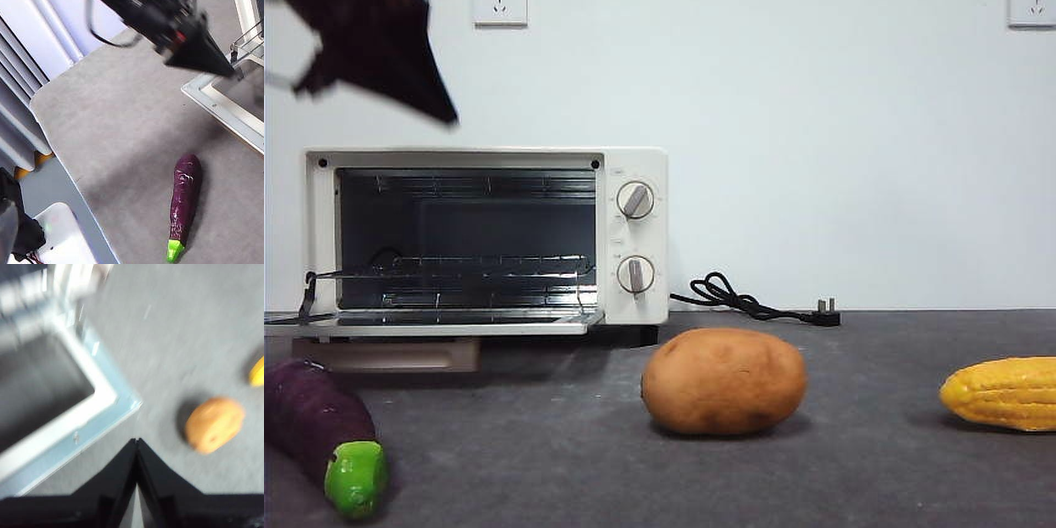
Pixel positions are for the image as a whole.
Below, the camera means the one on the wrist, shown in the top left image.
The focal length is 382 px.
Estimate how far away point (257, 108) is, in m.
0.658
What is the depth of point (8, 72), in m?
1.527
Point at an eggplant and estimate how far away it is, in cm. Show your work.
Pixel: (182, 204)
Opposite edges: (170, 207), (196, 209)
Apparent size = sqrt((196 - 170)^2 + (209 - 207)^2) = 26 px
Actual size: about 4.0 cm
Distance from the camera = focal length * actual size / apparent size = 382 * 4.0 / 26 = 58.8 cm
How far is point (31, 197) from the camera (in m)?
1.798
